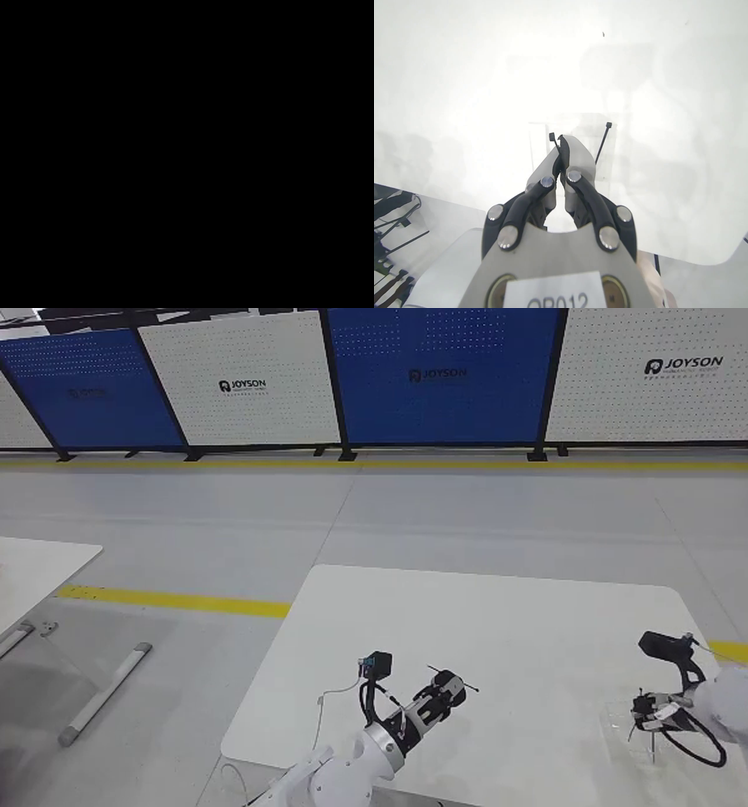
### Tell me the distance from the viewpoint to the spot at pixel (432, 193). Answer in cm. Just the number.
31.6

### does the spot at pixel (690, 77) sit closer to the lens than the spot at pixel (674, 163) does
yes

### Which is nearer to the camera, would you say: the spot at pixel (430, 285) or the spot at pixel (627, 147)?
spot at pixel (627, 147)

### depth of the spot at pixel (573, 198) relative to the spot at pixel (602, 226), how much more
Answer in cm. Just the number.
2.6

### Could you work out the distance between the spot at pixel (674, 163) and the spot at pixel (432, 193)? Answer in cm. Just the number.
49.6

